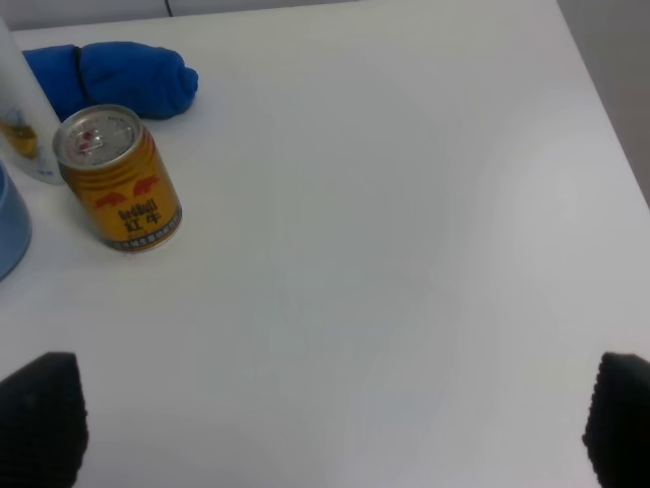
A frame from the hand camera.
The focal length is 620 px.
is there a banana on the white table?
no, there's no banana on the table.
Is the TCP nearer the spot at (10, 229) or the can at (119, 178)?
The can
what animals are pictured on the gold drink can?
it has two red bulls facing each other.
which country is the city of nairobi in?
nairobi is in kenya.
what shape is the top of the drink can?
the top of the can is round.
